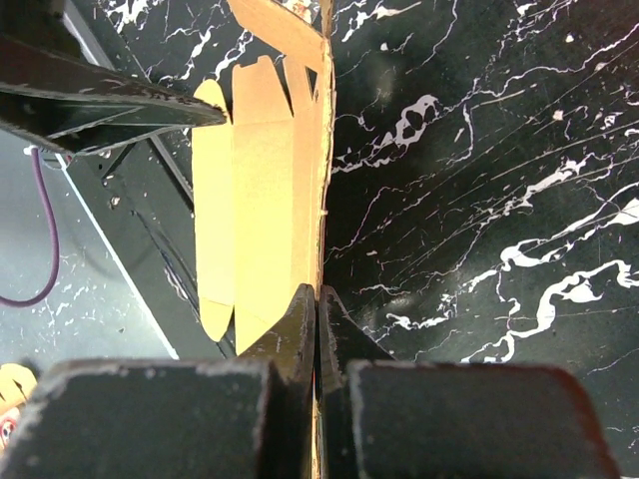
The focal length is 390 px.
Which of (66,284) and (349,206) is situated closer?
(349,206)

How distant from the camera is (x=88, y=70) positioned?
0.15 meters

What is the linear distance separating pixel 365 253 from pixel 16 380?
56.5 cm

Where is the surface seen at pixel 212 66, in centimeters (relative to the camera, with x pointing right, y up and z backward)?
(-10.6, 16.8, -36.8)

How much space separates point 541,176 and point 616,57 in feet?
0.27

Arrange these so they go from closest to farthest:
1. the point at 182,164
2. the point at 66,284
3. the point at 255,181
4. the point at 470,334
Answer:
1. the point at 470,334
2. the point at 255,181
3. the point at 182,164
4. the point at 66,284

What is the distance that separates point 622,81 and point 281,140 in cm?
24.2

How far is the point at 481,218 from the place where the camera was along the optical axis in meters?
0.29

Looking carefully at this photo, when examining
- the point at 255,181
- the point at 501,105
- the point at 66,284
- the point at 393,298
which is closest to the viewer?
the point at 501,105

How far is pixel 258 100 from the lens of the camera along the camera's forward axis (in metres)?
0.34

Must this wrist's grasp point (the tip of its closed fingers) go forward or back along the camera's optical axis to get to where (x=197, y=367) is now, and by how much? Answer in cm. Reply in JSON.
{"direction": "back", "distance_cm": 11.6}

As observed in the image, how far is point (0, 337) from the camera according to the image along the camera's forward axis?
1.882 ft

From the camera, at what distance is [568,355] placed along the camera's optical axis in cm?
28.0

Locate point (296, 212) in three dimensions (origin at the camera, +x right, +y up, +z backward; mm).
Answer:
(-23, 27, -330)

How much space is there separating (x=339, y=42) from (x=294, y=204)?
13.7 centimetres

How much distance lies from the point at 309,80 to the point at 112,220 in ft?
0.93

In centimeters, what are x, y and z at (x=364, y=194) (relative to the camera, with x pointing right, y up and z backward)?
(3.4, 4.1, -32.5)

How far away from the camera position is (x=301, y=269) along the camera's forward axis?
13.24 inches

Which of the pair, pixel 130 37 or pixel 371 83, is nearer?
pixel 371 83

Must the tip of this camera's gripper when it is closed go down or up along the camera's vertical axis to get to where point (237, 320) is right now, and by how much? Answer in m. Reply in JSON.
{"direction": "down", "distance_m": 0.056}

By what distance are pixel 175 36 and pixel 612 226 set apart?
409mm

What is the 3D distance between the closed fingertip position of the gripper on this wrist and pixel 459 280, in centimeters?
18.9

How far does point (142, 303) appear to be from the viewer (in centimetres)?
44.2

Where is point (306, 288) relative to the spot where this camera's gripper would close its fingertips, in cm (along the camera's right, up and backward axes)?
(-0.4, 0.4, 1.3)

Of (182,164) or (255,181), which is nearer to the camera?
(255,181)

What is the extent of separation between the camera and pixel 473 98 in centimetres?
28.3

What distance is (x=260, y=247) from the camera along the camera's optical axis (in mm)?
357
